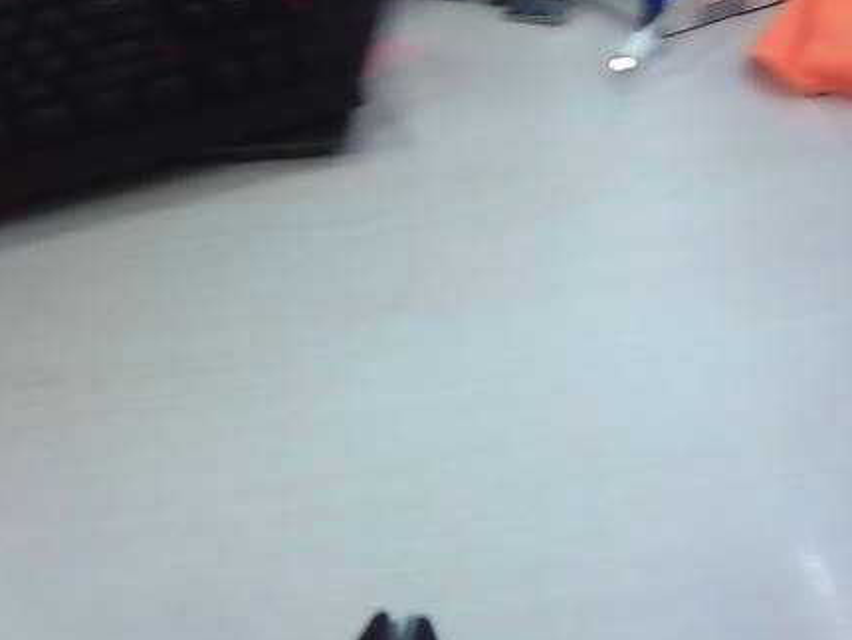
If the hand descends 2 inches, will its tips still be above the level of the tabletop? yes
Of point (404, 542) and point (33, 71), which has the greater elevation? Point (33, 71) is higher.
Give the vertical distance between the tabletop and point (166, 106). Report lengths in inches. It's 1.5 inches up.
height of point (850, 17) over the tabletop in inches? Its height is 1.0 inches.
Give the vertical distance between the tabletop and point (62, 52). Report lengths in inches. Its height is 1.9 inches.
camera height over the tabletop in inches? It's 8.2 inches up.
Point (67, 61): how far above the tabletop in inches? It's 1.9 inches up.
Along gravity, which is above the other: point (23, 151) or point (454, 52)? It's point (23, 151).
